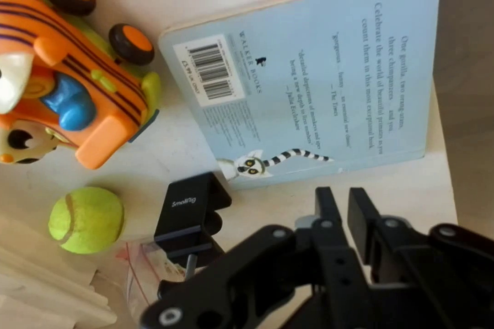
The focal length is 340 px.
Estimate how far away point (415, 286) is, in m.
0.09
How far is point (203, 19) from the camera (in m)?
0.23
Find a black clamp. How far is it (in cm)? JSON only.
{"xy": [188, 205], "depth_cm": 30.9}
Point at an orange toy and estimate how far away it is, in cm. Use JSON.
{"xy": [74, 87], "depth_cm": 19.6}
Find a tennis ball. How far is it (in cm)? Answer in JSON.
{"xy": [86, 220], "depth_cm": 30.9}
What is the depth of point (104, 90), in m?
0.20
